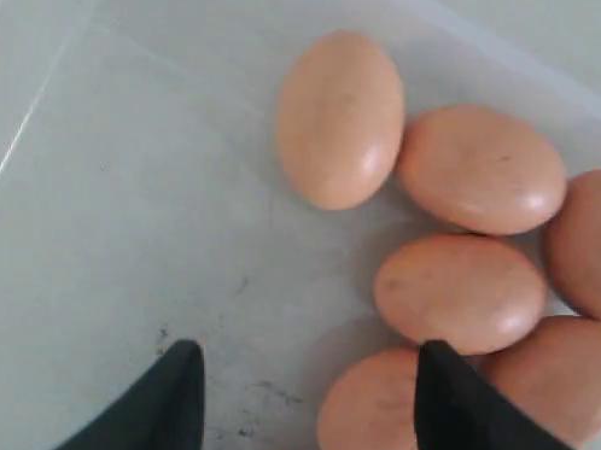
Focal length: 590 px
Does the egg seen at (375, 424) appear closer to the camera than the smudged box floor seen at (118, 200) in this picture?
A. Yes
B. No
A
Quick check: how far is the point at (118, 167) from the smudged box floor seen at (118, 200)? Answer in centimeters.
1.2 cm
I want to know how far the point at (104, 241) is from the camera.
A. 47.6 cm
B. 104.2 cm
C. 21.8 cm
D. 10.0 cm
C
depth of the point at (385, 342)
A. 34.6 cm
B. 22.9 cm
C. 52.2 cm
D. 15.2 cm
B
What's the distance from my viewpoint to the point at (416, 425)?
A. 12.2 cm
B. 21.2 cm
A
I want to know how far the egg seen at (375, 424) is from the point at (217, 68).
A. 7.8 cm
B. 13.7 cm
B
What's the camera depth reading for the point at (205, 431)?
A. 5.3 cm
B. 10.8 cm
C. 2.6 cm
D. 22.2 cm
D
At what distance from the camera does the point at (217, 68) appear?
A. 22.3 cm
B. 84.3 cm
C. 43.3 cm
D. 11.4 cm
A
